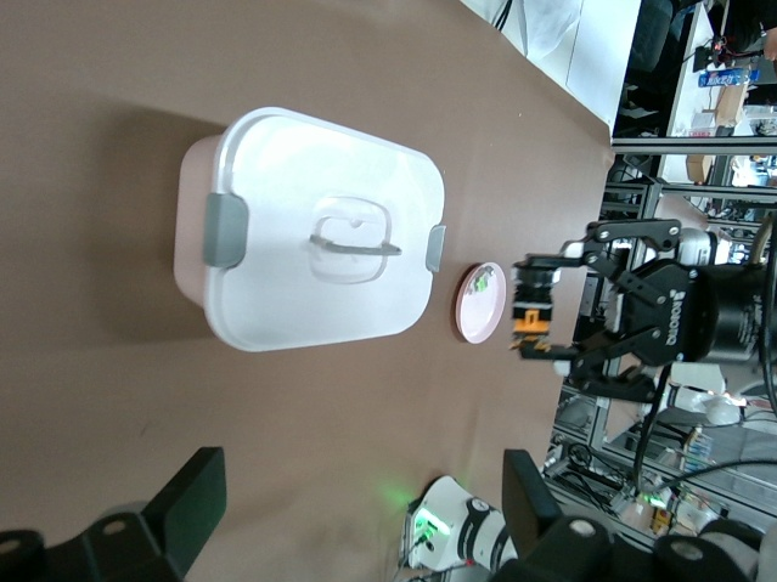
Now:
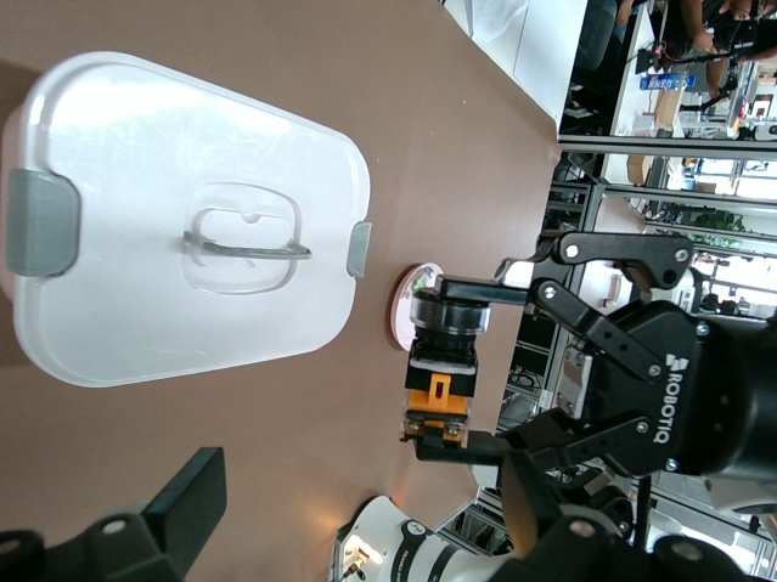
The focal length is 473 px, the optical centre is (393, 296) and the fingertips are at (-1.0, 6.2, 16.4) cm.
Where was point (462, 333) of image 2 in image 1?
[542, 286]
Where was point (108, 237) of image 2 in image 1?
[264, 239]
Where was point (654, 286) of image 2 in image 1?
[660, 250]
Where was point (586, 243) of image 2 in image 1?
[614, 229]
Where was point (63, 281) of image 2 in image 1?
[236, 271]
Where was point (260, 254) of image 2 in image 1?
[363, 251]
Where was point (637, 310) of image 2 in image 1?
[650, 265]
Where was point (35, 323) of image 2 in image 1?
[219, 302]
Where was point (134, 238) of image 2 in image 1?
[279, 240]
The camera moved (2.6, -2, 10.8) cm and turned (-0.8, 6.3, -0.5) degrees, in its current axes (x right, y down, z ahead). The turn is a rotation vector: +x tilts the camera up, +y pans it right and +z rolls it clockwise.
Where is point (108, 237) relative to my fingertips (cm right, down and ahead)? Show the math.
In image 1: (264, 239)
Lens distortion: small
With the camera's turn undone = (264, 239) rotated by (0.8, -6.3, 0.5) degrees = (206, 229)
Shift in x = 206 - 108 = 98 px
Pixels from centre = 206 - 393 = -187 px
Depth = (focal length · move right - pixels from centre · move ahead) / shift = (473 · 2.6 - (-187) · 10.8) / 98 = (1229.8 - (-2019.6)) / 98 = 3249.4 / 98 = 33.2 cm
Right of the camera ≈ -20.2 cm
Down from the camera ≈ -4.2 cm
From the fingertips = (right, down, depth) - fingertips = (-20.2, -4.2, 33.2) - (-1.0, 6.2, 16.4) = (-19.2, -10.4, 16.8) cm
Is that point where the fingertips would close? no
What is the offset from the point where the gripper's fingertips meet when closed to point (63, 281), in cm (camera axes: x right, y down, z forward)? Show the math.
In image 1: (236, 271)
Lens distortion: small
With the camera's turn undone = (236, 271) rotated by (0.8, -6.3, 0.5) degrees = (176, 261)
Shift in x = 176 - 63 = 113 px
Pixels from centre = 176 - 393 = -217 px
Depth = (focal length · move right - pixels from centre · move ahead) / shift = (473 · 2.6 - (-217) · 10.8) / 113 = (1229.8 - (-2343.6)) / 113 = 3573.4 / 113 = 31.6 cm
Right of the camera ≈ -22.3 cm
Down from the camera ≈ -1.1 cm
From the fingertips = (right, down, depth) - fingertips = (-22.3, -1.1, 31.6) - (-1.0, 6.2, 16.4) = (-21.3, -7.3, 15.2) cm
Is that point where the fingertips would close? no
